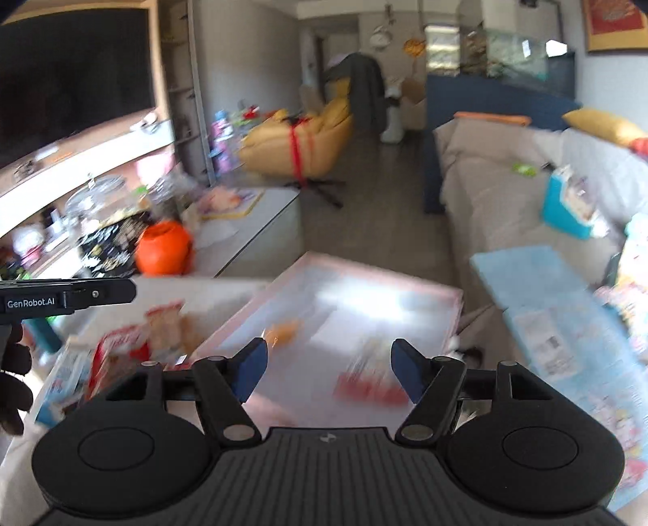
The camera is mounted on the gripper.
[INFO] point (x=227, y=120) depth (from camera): 119 inches
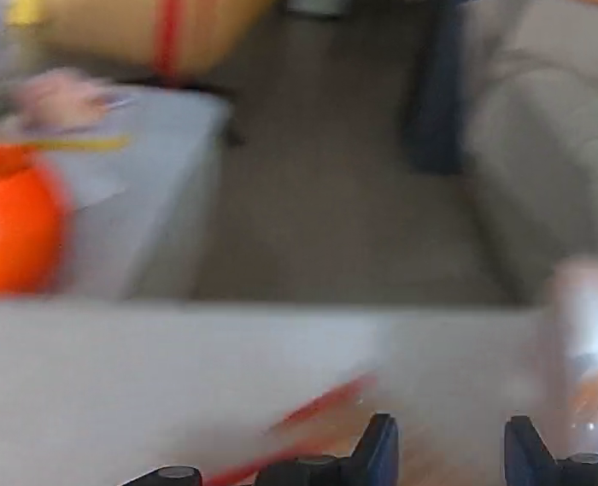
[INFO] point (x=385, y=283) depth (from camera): 57 inches
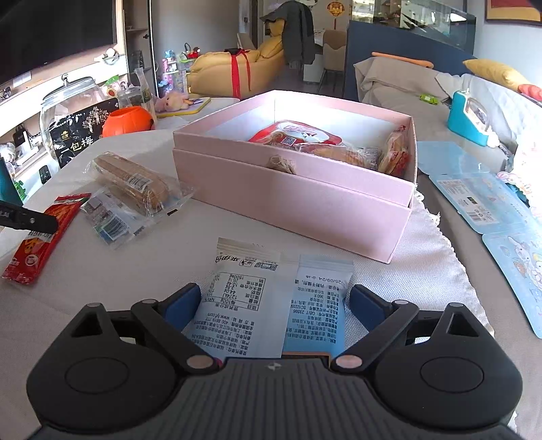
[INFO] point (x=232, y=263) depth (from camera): 5 inches
